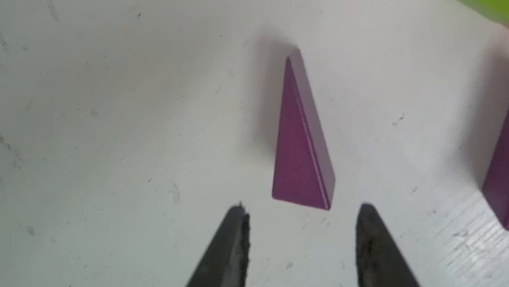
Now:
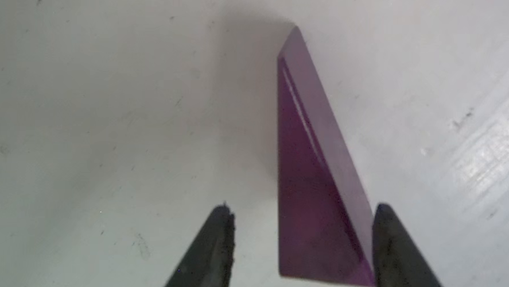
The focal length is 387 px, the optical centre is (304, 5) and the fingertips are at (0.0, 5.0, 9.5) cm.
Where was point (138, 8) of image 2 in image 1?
[200, 27]
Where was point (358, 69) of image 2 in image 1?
[335, 81]
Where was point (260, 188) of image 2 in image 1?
[265, 153]
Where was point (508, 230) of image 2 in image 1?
[424, 203]
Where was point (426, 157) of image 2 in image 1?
[374, 145]
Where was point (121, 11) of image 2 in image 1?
[190, 28]
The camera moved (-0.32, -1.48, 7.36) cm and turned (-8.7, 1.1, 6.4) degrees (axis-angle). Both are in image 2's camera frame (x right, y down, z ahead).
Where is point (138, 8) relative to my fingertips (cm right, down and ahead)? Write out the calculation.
Same point in image 1: (200, 27)
Lens distortion: small
Without the rotation = (200, 27) rotated by (8.7, -1.1, -6.4) degrees = (192, -20)
Disparity in x = 192 - 138 = 54 px
Pixels from centre = 192 - 304 = -112 px
Depth = (focal length × move right - pixels from centre × move ahead) / disparity = (387 × (-0.32) - (-112) × 7.36) / 54 = (-123.84 - (-824.32)) / 54 = 700.48 / 54 = 13.0 cm
Right of the camera = (x - centre x) × depth / focal length = (138 - 304) × 13.0 / 387 = -5.6 cm
Down from the camera = (y - centre y) × depth / focal length = (8 - 5) × 13.0 / 387 = 0.1 cm
Offset = (right, down, depth) - fingertips = (-5.6, 0.1, 13.0) - (0.0, 5.0, 9.5) = (-5.6, -4.9, 3.5) cm
Would the fingertips close on that exact spot? no
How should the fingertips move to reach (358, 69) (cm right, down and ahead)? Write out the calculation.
Same point in image 1: (335, 81)
Lens distortion: small, but non-square pixels can throw off triangulation
Depth by eye ≈ 12.0 cm
Right of the camera ≈ 1.7 cm
Down from the camera ≈ 1.8 cm
Offset = (right, down, depth) - fingertips = (1.7, 1.8, 12.0) - (0.0, 5.0, 9.5) = (1.7, -3.2, 2.5) cm
Would the fingertips close on that exact spot? no
